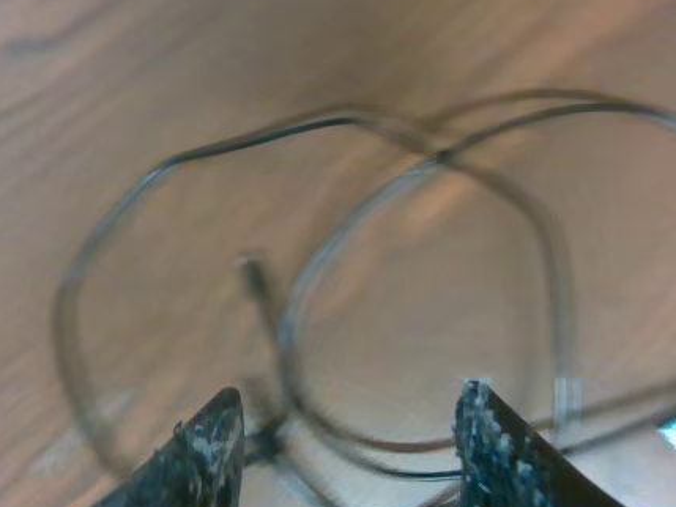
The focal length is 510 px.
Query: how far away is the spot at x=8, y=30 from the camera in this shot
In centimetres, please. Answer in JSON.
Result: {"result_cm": 35.4}
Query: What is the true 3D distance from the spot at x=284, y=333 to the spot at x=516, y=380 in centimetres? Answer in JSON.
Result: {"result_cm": 13.5}
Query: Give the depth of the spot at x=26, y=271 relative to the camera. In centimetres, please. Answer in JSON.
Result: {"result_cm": 33.6}
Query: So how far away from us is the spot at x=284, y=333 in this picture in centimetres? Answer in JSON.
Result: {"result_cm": 30.6}
